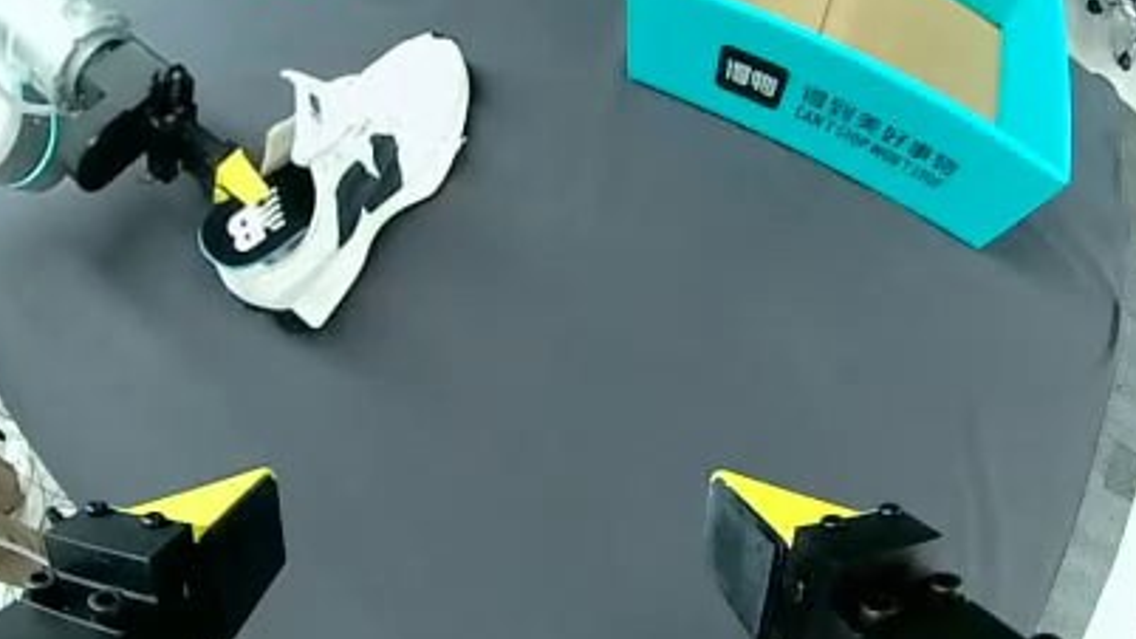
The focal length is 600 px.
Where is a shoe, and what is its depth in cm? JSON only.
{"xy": [368, 148], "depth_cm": 46.0}
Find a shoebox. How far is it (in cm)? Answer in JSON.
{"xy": [837, 7], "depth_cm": 49.1}
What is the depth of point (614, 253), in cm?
46.8
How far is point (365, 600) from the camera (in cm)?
42.0
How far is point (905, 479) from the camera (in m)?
0.363
